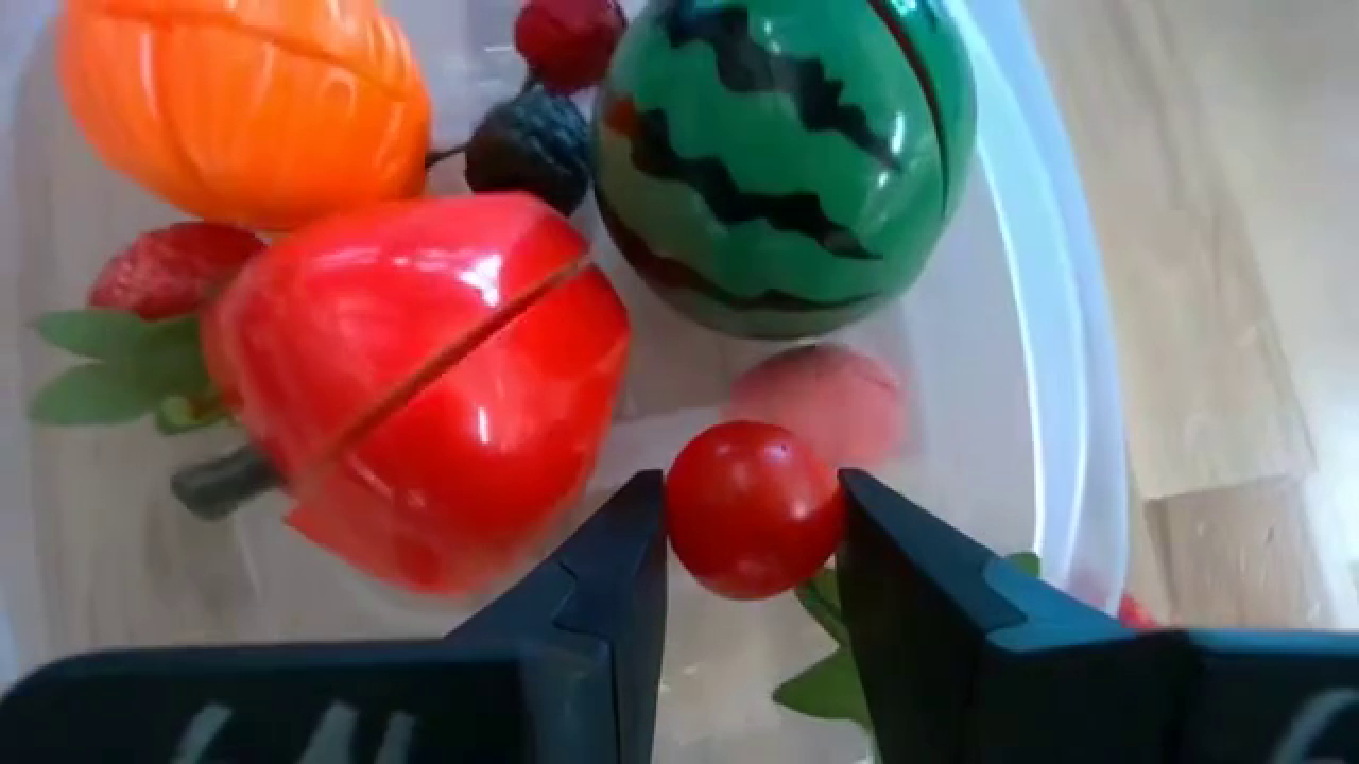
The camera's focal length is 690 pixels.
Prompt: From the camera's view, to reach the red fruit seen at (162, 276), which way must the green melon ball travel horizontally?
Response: left

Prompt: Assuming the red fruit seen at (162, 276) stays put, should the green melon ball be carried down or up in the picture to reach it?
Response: down

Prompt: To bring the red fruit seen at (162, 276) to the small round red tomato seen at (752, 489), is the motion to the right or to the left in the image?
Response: right

